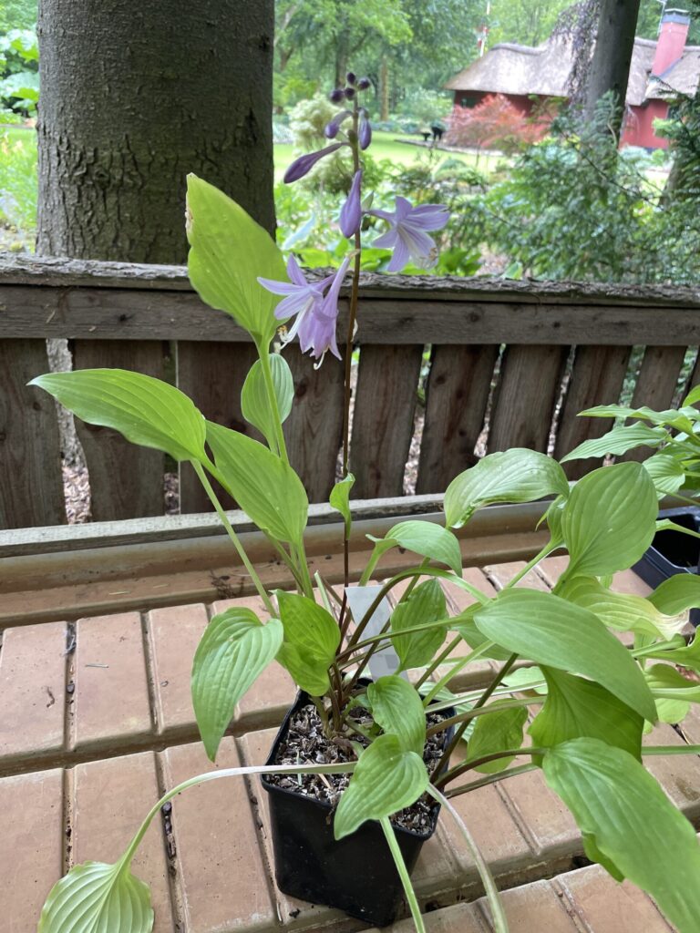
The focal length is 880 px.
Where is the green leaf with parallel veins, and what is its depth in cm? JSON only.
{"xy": [566, 641], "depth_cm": 46.1}
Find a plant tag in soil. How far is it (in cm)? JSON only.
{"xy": [375, 628], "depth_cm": 72.1}
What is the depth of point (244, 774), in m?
0.71
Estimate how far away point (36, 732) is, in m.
0.74
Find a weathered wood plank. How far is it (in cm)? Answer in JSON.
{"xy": [109, 449], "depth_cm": 100.9}
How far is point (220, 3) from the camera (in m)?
1.11
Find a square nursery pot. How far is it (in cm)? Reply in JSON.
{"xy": [331, 859], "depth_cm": 60.3}
